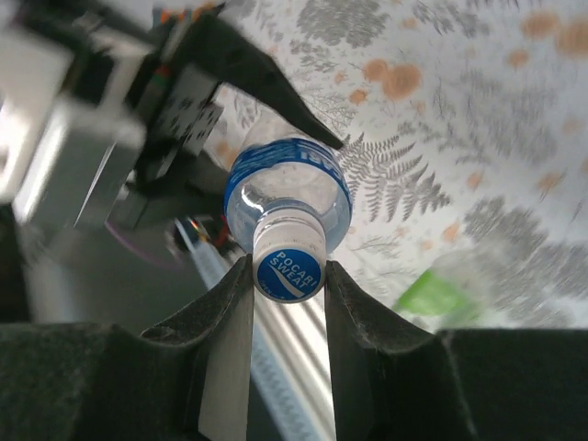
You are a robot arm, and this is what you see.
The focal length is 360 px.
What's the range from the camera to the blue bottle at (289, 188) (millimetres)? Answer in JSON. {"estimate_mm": 167}
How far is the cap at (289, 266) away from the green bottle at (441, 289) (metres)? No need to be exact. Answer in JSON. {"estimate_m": 0.22}
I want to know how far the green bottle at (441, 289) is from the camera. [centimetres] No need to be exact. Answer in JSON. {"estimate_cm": 31}
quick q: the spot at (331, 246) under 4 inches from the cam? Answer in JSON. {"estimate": false}
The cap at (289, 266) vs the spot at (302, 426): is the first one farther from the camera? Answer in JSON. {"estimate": false}
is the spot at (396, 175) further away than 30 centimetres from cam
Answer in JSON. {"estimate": true}
